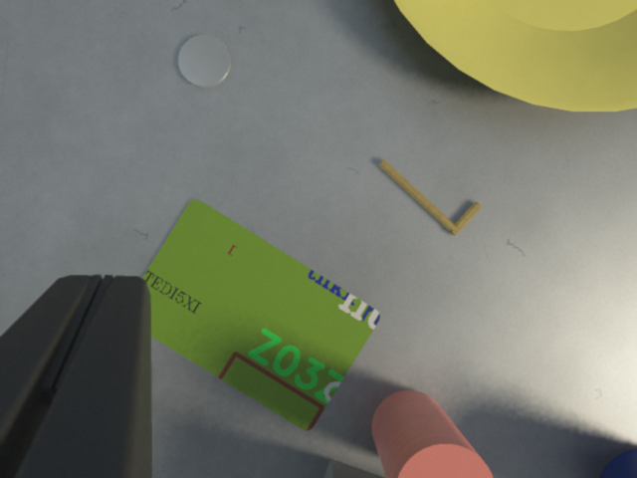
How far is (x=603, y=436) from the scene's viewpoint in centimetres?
19.2

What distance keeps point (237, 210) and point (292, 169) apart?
0.026 m

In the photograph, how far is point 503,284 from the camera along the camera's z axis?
0.191 meters

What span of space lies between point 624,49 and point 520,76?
0.045 m

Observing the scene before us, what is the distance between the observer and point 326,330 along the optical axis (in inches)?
7.45

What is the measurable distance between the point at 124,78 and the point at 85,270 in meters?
0.076

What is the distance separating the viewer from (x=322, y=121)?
19.1cm

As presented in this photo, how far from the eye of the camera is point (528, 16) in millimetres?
189

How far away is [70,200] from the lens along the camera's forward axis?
0.189 meters

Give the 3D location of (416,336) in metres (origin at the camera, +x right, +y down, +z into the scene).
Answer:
(0.038, 0.038, 0.191)

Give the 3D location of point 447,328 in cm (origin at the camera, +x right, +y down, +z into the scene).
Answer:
(5.0, 3.5, 19.1)

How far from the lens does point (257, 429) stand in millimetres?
189

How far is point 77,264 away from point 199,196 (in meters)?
0.053

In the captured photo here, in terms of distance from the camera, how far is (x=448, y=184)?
191 mm

